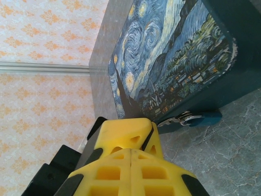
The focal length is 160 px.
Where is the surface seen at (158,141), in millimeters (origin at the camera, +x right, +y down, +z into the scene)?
(18, 30, 108)

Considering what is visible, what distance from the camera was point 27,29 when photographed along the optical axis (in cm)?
53.6

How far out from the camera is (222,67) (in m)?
0.09

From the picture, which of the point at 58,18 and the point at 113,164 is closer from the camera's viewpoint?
the point at 113,164

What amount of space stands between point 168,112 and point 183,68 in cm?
3.8

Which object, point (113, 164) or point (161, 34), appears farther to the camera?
point (161, 34)

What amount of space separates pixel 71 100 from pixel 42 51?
0.24 m

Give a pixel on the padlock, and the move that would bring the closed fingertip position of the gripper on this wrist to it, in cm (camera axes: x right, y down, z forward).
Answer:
[200, 119], offset (6.8, -1.2, 6.5)

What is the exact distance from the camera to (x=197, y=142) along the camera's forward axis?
196 mm

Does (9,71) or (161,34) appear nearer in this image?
(161,34)

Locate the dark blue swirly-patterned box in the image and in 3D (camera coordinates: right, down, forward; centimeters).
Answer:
(175, 53), at (3.2, -3.2, 11.8)

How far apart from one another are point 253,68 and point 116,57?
0.17 metres

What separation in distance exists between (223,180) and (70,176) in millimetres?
169

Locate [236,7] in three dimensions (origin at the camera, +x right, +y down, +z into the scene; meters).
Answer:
(0.072, -0.061, 0.109)

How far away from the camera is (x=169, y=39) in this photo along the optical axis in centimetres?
12.3

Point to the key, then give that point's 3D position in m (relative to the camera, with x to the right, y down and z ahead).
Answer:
(173,121), at (0.040, 0.024, 0.154)

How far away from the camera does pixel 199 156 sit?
0.20 meters

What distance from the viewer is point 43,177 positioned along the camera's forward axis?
122mm

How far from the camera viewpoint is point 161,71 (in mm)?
134

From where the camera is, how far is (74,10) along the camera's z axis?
0.50 m
